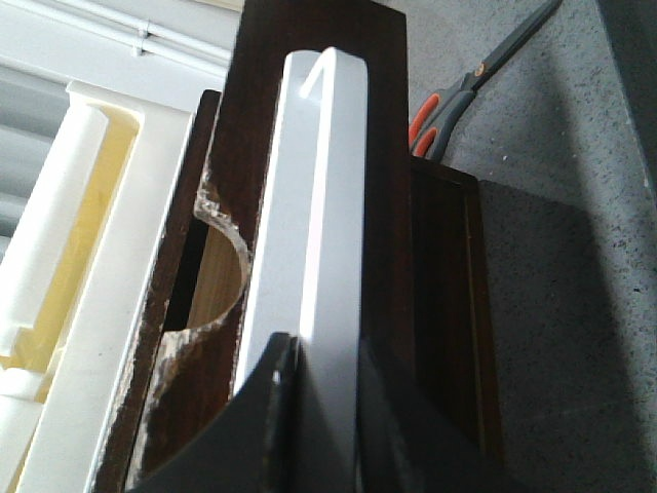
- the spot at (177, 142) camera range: 0.308 metres.
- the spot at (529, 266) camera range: 0.308 metres.
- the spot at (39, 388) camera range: 0.232 metres.
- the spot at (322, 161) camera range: 0.129 metres.
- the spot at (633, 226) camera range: 0.250 metres.
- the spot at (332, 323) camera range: 0.107 metres.
